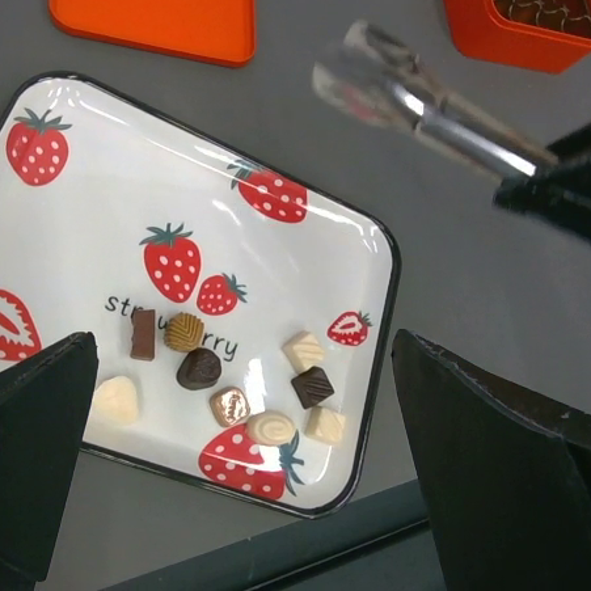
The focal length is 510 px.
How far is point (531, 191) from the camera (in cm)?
30.1
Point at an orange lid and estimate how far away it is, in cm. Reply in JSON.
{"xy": [156, 7], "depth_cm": 46.2}
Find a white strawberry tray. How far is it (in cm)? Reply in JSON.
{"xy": [91, 224], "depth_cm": 39.2}
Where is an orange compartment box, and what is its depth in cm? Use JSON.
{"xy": [522, 16], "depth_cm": 58.5}
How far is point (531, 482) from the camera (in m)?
0.076
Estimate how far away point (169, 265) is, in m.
0.405
